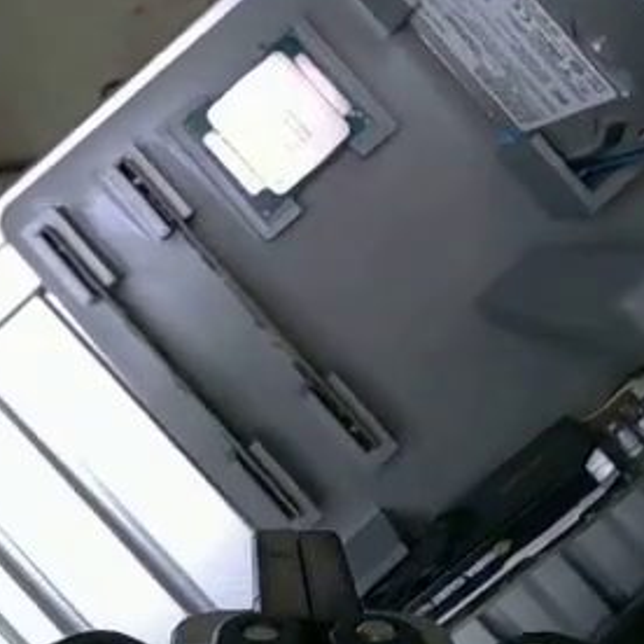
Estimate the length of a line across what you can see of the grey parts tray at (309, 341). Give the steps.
Real size ≈ 16.9 cm
Edge pixels: (165, 426), (498, 130)
Size in the image = √((498 − 165)² + (426 − 130)²) = 446 px
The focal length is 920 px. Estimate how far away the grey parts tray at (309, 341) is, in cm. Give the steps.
Distance from the camera = focal length × real size / size in the image = 920 × 16.9 / 446 = 34.9 cm
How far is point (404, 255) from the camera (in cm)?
34.7
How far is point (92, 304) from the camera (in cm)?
32.5
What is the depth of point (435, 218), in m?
0.35
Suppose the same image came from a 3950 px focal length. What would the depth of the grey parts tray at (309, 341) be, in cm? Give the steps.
Distance from the camera = focal length × real size / size in the image = 3950 × 16.9 / 446 = 149.7 cm
